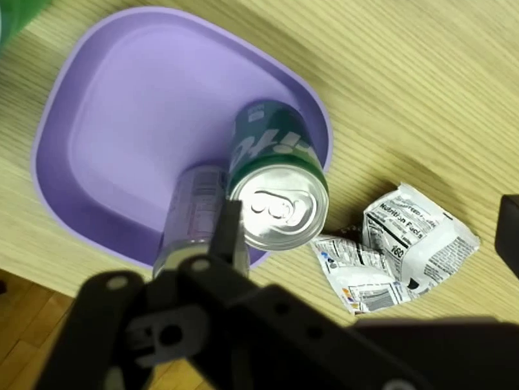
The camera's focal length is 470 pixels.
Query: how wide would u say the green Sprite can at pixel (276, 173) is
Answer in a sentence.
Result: The real width of the green Sprite can at pixel (276, 173) is roughly 2.0 inches.
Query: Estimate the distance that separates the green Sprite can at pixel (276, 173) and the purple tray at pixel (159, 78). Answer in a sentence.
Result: The green Sprite can at pixel (276, 173) and the purple tray at pixel (159, 78) are 5.1 inches apart.
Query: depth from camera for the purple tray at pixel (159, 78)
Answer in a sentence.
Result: The camera's distance to the purple tray at pixel (159, 78) comes out to 12.7 inches.
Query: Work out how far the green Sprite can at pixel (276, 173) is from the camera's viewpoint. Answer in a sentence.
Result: Measured from the camera, the green Sprite can at pixel (276, 173) is 9.5 inches away.
